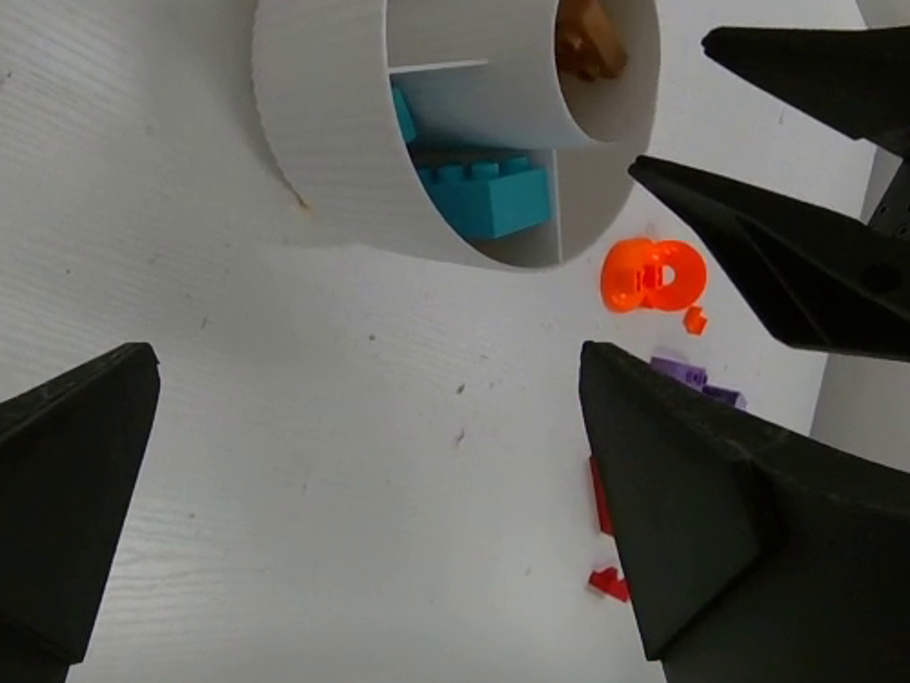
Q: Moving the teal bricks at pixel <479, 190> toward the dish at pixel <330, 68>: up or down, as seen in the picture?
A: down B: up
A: B
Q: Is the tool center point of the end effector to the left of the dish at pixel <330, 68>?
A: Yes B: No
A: B
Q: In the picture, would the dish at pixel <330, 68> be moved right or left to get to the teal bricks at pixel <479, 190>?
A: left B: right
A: B
